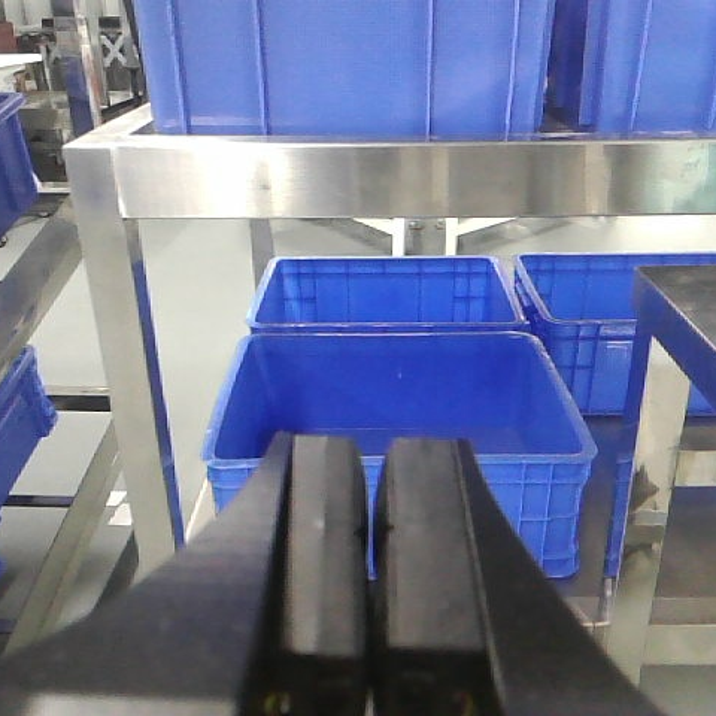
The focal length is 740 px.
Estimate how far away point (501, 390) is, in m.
1.10
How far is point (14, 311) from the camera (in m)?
0.98
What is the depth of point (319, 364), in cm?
108.3
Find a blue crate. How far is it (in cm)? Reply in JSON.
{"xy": [373, 388], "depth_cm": 109.8}
